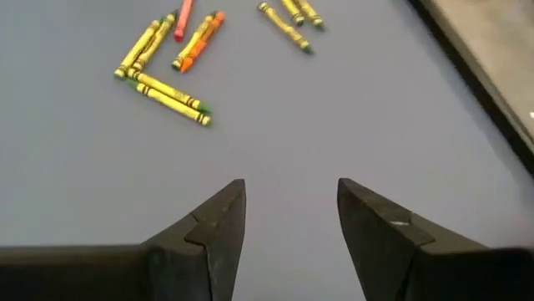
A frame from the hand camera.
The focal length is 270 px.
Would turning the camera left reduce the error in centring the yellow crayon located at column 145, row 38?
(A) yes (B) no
A
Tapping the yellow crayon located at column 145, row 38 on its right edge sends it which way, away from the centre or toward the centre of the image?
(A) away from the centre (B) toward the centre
A
